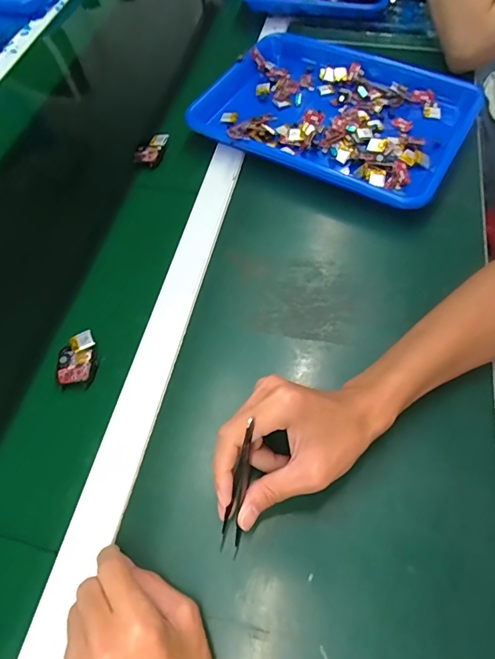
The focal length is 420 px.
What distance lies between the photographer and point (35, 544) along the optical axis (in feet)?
1.129

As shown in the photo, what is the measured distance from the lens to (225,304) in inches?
17.06

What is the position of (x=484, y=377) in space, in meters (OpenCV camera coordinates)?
(0.211, 0.042, 0.372)

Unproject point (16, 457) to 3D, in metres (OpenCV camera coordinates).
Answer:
(-0.207, 0.114, 0.373)

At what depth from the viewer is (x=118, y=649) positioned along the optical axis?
0.798ft

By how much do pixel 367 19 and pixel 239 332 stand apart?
1.899ft

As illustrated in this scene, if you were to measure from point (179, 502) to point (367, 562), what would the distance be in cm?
15.5

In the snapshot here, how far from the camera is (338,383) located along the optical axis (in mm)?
388

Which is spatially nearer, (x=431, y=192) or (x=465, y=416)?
(x=465, y=416)

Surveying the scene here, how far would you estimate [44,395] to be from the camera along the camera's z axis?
39.9 cm

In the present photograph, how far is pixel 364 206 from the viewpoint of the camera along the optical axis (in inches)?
19.66

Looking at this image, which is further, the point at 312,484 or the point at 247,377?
the point at 247,377

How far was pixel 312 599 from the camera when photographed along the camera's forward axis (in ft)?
1.020

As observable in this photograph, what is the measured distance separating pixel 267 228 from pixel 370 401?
251 millimetres

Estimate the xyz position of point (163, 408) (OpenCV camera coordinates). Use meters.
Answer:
(-0.078, 0.072, 0.386)

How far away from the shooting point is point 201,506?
0.346 m

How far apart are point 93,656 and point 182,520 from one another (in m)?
0.110

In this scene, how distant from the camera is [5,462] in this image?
1.223 feet

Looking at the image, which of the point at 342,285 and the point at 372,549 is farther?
the point at 342,285

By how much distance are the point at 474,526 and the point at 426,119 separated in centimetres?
49.2

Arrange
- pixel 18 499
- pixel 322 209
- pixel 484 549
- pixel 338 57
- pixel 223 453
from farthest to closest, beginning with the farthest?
pixel 338 57, pixel 322 209, pixel 18 499, pixel 484 549, pixel 223 453

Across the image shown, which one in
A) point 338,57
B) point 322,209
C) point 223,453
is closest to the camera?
point 223,453

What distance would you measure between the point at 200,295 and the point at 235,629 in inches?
11.53
